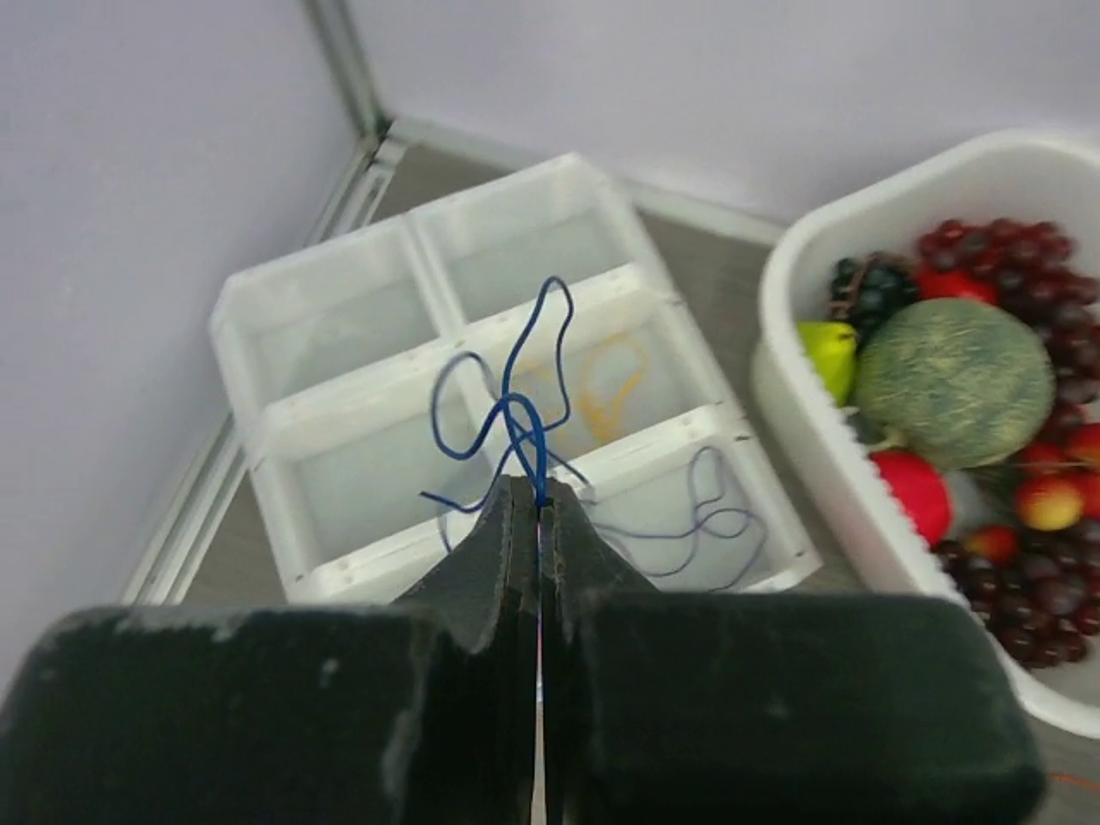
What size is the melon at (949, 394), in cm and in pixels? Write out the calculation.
True span ≈ 10.8 cm
Edges: (921, 455), (991, 306)
Span in pixels = √((991 − 921)² + (455 − 306)²) = 165 px
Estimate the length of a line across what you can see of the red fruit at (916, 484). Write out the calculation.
True span ≈ 6.1 cm
Edges: (894, 450), (945, 529)
Span in pixels = √((945 − 894)² + (529 − 450)²) = 94 px
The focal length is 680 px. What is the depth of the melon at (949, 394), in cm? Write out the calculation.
Distance from the camera = focal length × true span / span in pixels = 680 × 10.8 / 165 = 44.5 cm
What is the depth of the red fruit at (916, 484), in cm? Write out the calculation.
Distance from the camera = focal length × true span / span in pixels = 680 × 6.1 / 94 = 44.1 cm
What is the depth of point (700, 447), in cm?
47.9
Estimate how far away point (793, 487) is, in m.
0.525
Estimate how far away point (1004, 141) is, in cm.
44.7
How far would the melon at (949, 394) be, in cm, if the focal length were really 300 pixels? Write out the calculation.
Distance from the camera = focal length × true span / span in pixels = 300 × 10.8 / 165 = 19.6 cm
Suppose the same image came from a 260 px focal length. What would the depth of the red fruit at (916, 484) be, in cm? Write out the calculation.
Distance from the camera = focal length × true span / span in pixels = 260 × 6.1 / 94 = 16.9 cm
